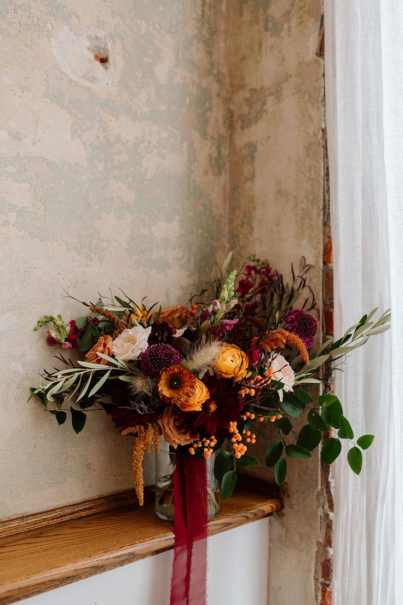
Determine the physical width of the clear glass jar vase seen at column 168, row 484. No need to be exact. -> 11 centimetres, roughly.
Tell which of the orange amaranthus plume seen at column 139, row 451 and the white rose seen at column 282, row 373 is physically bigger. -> I'd go with the orange amaranthus plume.
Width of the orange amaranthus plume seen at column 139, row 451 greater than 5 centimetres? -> Nope.
